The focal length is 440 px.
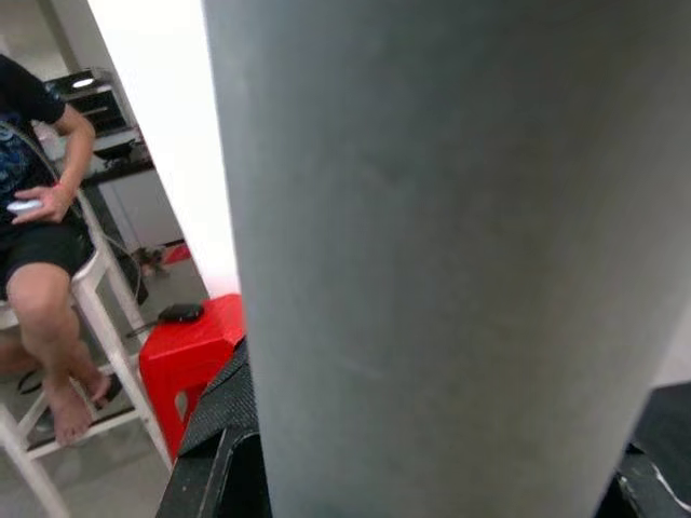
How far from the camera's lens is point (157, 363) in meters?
0.926

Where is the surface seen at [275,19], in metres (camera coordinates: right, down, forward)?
(-0.006, -0.022, 0.040)

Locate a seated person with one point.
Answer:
[31,215]

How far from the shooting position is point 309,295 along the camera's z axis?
0.049 metres

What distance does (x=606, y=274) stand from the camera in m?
0.044

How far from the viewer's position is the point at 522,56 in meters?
0.036

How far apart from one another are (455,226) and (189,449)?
2.07 inches

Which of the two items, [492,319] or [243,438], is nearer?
[492,319]

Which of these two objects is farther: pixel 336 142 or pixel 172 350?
pixel 172 350

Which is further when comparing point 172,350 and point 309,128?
point 172,350

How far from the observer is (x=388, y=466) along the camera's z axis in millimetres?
54

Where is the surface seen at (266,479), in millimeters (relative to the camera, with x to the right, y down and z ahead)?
(-12, 34, 67)

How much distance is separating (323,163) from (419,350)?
0.022 metres

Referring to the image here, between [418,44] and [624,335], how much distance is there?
0.038 meters

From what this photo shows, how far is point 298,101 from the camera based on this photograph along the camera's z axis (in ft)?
0.137

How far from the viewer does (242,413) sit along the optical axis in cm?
6.9

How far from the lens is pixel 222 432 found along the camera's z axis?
0.217 feet
